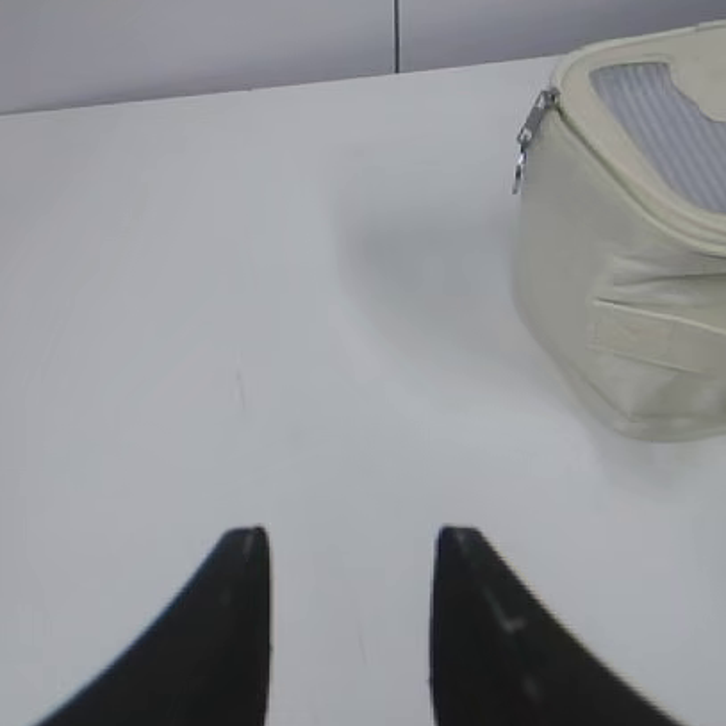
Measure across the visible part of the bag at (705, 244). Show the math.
Real span ≈ 19.9 cm
Edges: (705, 24), (705, 436)
Apparent span = 436 - 24 = 412 px
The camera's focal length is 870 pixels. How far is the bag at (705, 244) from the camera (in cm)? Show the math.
Depth = focal length * real span / apparent span = 870 * 19.9 / 412 = 42.0 cm
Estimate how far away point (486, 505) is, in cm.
41.7
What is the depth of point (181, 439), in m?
0.456
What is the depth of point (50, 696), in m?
0.366
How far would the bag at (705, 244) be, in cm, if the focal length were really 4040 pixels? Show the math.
Depth = focal length * real span / apparent span = 4040 * 19.9 / 412 = 195.1 cm
